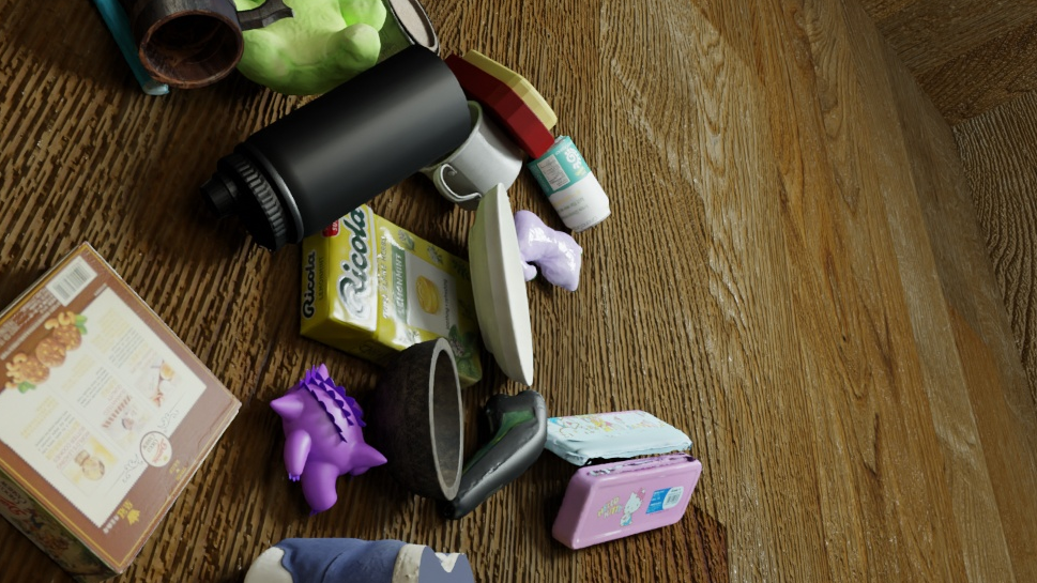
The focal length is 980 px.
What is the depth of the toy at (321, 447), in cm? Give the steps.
Edges: (270, 402), (336, 501)
True span across the line of sight ≈ 8.3 cm
Span in pixels = √((336 - 270)² + (501 - 402)²) = 119 px
Distance = focal length × true span / span in pixels = 980 × 8.3 / 119 = 68.4 cm
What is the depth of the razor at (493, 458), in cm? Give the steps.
Edges: (521, 391), (467, 514)
True span across the line of sight ≈ 11.2 cm
Span in pixels = √((521 - 467)² + (514 - 391)²) = 134 px
Distance = focal length × true span / span in pixels = 980 × 11.2 / 134 = 81.9 cm
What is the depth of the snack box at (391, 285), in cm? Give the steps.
Edges: (299, 305), (474, 305)
True span across the line of sight ≈ 14.4 cm
Span in pixels = 474 - 299 = 175 px
Distance = focal length × true span / span in pixels = 980 × 14.4 / 175 = 80.6 cm
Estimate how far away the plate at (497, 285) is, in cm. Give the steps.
Edges: (493, 186), (525, 386)
True span across the line of sight ≈ 18.1 cm
Span in pixels = √((525 - 493)² + (386 - 186)²) = 203 px
Distance = focal length × true span / span in pixels = 980 × 18.1 / 203 = 87.4 cm
